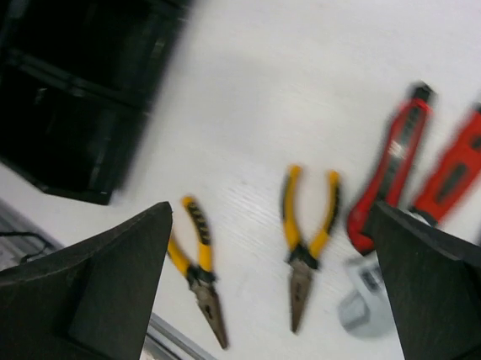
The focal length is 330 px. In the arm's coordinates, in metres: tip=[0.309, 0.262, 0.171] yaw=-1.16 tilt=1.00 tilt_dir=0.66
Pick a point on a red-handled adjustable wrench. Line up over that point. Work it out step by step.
Red-handled adjustable wrench: pixel (463, 163)
Going straight down, the gripper lands at: (335, 204)
Gap right in the picture ~ 0.106 m
Gap up in the picture ~ 0.032 m
Picture right, in the arm's axes = (cos(yaw), sin(yaw)) = (cos(-1.16), sin(-1.16)) = (0.399, -0.917)
Picture up, in the arm's axes = (-sin(yaw), cos(yaw)) = (0.917, 0.399)
Move = gap right * picture right + gap up * picture up = 0.106 * (0.399, -0.917) + 0.032 * (0.917, 0.399) = (0.072, -0.084) m
Goal = tip + move = (0.309, 0.262) + (0.072, -0.084) = (0.381, 0.178) m
Distance to move = sqrt(0.072**2 + (-0.084)**2) = 0.111 m
Lined up already (within 0.02 m)? 0.111 >= 0.02, so no
